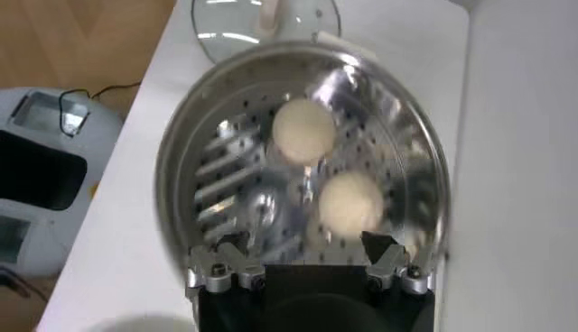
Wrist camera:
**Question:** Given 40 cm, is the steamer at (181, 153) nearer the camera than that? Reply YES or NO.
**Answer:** YES

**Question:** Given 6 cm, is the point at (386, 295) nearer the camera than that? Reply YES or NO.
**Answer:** NO

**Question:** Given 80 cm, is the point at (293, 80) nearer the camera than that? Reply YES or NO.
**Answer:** YES

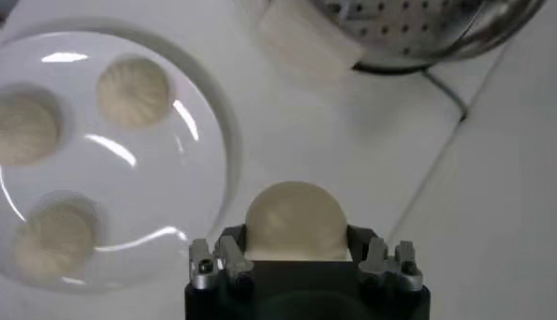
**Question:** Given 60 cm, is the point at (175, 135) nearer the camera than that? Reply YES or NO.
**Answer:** YES

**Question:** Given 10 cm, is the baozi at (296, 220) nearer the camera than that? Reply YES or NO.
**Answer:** NO

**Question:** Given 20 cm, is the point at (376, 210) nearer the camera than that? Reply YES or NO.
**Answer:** NO

